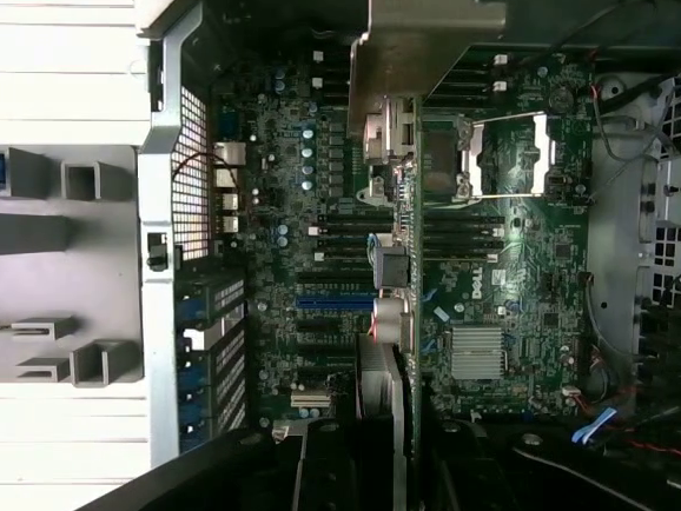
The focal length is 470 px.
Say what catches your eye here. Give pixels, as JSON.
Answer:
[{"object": "gpu", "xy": [403, 265]}]

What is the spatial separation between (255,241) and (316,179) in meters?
0.072

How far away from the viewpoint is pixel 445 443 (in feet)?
0.334

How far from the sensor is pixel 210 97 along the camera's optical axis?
34.7 cm

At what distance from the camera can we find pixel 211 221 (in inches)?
13.87

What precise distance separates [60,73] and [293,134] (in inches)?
8.28

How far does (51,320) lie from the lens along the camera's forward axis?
1.296ft

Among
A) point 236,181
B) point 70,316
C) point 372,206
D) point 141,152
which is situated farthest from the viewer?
point 70,316

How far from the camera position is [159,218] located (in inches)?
9.37

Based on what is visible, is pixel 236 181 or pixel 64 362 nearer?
pixel 236 181

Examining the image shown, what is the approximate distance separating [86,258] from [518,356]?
1.255 feet

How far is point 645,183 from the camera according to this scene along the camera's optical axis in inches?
15.47

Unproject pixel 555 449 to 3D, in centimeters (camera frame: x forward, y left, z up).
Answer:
(9.6, -4.5, -4.1)

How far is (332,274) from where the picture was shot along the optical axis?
1.267ft

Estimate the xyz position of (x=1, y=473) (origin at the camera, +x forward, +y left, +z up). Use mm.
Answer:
(425, 308, -199)

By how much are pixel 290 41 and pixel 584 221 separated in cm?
28.3

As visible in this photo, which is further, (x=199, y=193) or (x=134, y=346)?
(x=134, y=346)

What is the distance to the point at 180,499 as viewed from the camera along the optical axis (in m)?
0.082
